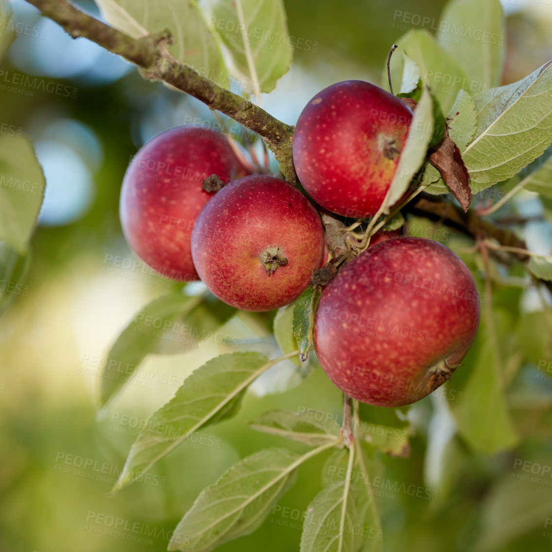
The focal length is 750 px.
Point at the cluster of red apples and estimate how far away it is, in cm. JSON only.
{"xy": [285, 242], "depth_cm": 29.4}
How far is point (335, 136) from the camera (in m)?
0.284
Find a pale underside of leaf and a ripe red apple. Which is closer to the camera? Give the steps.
Pale underside of leaf: at (193, 409), depth ~ 33.0 cm
Ripe red apple: at (396, 321), depth ~ 27.7 cm
Compare the depths: 27.7 < 33.0
Answer: ripe red apple
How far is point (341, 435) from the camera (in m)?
0.342
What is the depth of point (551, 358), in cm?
44.3
